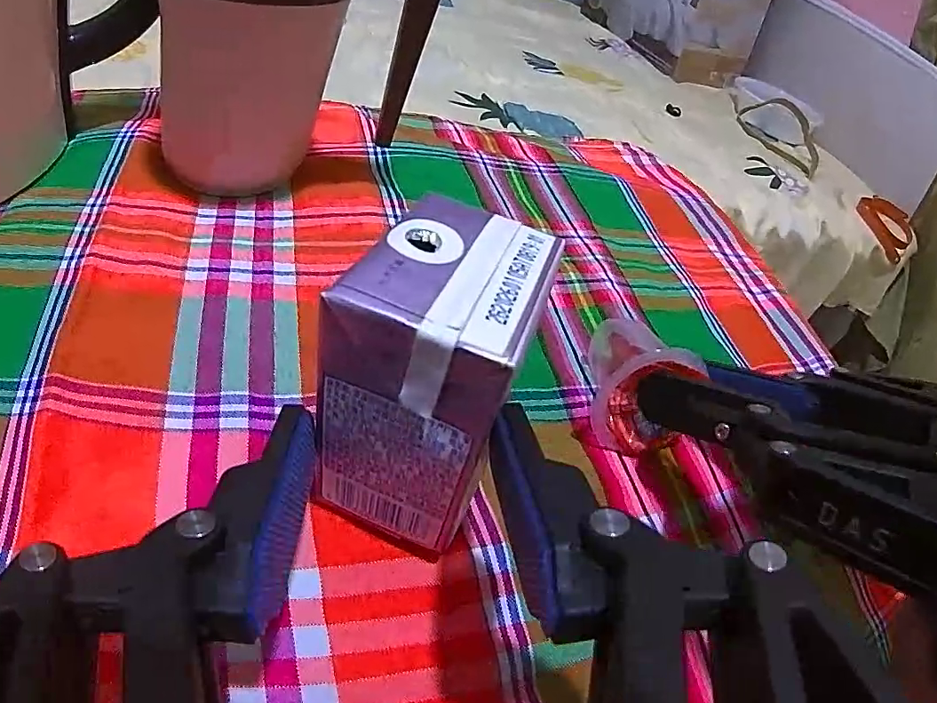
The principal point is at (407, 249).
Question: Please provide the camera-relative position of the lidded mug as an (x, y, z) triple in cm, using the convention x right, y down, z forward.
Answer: [-5.6, -9.0, 17.7]

